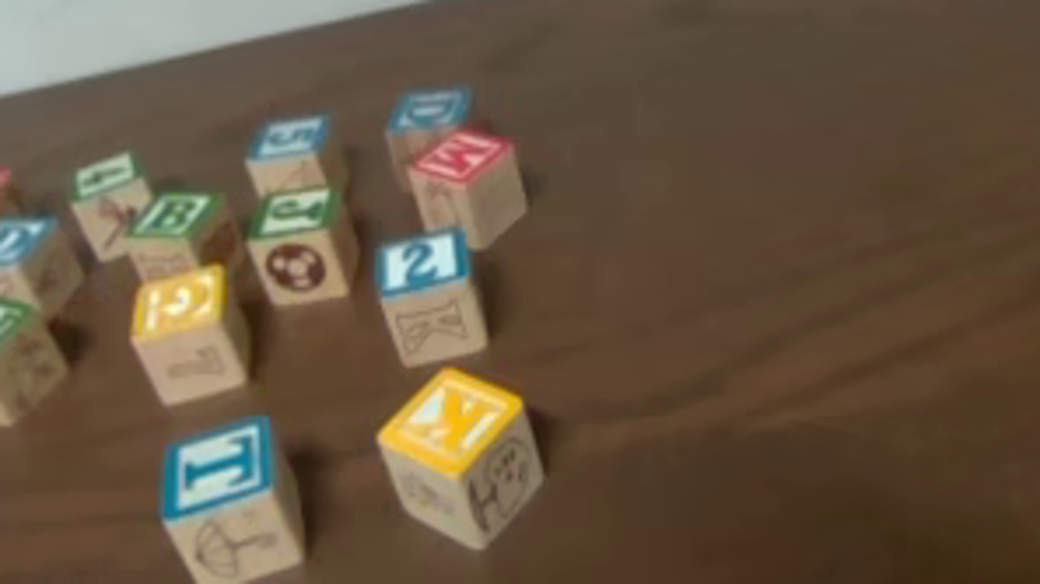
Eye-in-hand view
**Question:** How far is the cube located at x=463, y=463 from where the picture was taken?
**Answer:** 28.8 cm

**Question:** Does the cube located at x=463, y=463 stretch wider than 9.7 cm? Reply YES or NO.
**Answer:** NO

